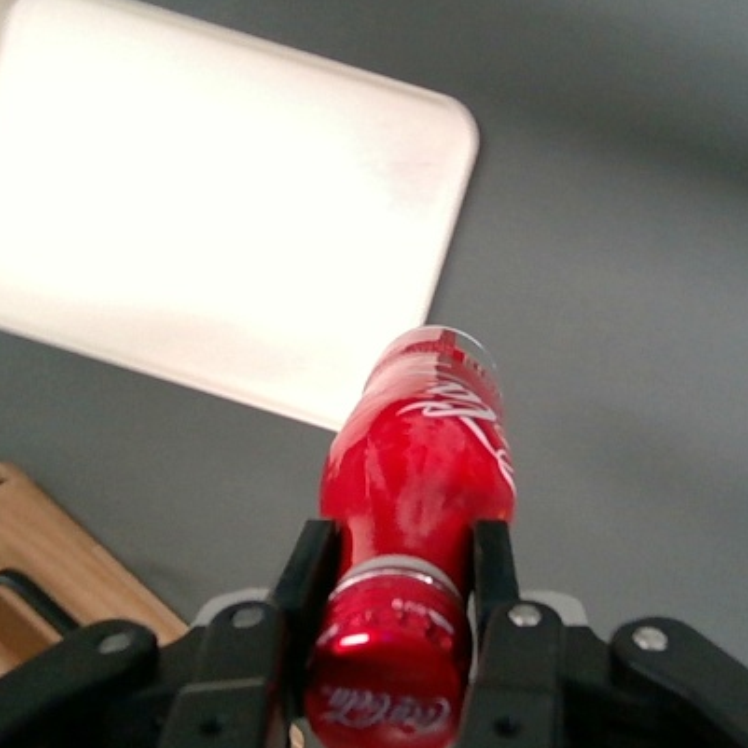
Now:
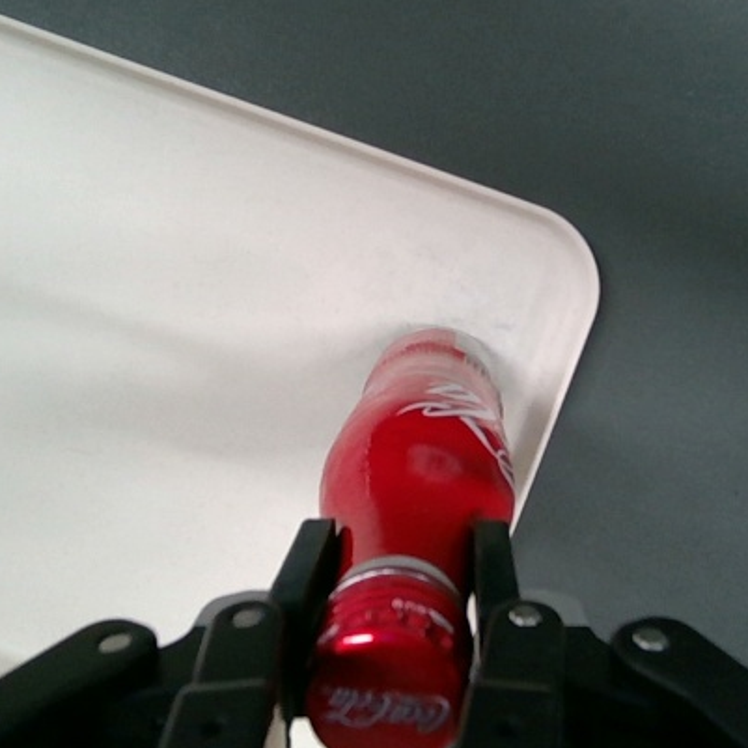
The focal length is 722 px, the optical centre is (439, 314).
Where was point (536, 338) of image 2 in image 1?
[447, 173]
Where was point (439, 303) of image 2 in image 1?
[393, 155]
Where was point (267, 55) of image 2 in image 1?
[296, 23]
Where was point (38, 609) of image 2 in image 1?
[180, 335]
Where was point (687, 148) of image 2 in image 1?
[525, 65]
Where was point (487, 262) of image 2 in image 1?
[419, 132]
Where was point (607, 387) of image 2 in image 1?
[487, 199]
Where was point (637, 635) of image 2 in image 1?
on the gripper
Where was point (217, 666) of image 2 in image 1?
on the gripper
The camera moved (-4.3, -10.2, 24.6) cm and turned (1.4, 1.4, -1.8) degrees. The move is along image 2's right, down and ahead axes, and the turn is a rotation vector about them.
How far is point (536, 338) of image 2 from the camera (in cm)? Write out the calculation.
In image 1: (447, 173)
Lens distortion: small
Corrected for the turn = (447, 173) rotated by (-1.4, -1.4, 1.8) degrees = (433, 191)
Disparity in y = 191 - 338 = -147 px
Pixels from centre = 191 - 314 = -123 px
Depth = (focal length * move down - pixels from centre * move ahead) / disparity = (722 * (-10.2) - (-123) * 24.6) / (-147) = (-7364.4 - (-3025.8)) / (-147) = -4338.6 / (-147) = 29.5 cm
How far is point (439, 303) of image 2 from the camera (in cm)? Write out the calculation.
In image 1: (393, 155)
Lens distortion: small
Corrected for the turn = (393, 155) rotated by (-1.4, -1.4, 1.8) degrees = (380, 172)
Disparity in y = 172 - 303 = -131 px
Pixels from centre = 172 - 314 = -142 px
Depth = (focal length * move down - pixels from centre * move ahead) / disparity = (722 * (-10.2) - (-142) * 24.6) / (-131) = (-7364.4 - (-3493.2)) / (-131) = -3871.2 / (-131) = 29.6 cm
